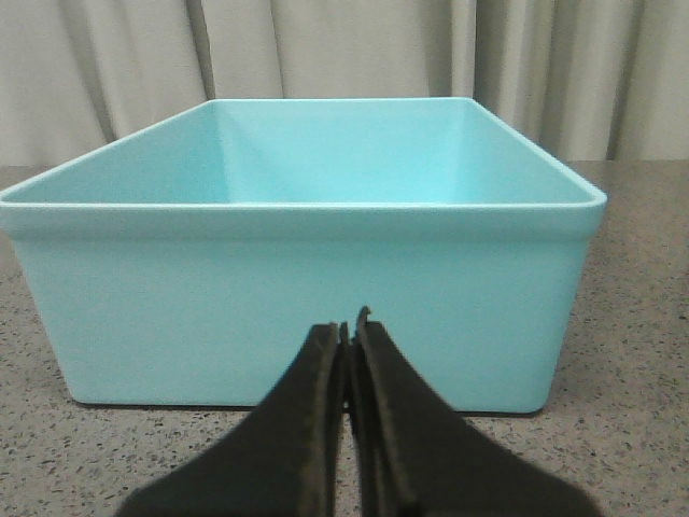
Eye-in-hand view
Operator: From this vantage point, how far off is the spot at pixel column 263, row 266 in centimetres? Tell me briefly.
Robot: Depth: 20.6 cm.
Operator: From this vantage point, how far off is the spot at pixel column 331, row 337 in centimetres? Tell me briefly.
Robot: Depth: 11.0 cm.
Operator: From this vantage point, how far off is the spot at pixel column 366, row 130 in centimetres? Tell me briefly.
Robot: Depth: 48.8 cm.
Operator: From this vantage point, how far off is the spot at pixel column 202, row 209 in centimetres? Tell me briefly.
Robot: Depth: 19.6 cm.
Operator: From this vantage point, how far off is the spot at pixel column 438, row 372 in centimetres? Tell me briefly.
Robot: Depth: 22.6 cm.
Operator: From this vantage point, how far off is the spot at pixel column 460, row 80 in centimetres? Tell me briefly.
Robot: Depth: 65.2 cm.
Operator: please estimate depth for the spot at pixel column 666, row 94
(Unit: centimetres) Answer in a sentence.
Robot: Its depth is about 65.9 cm.
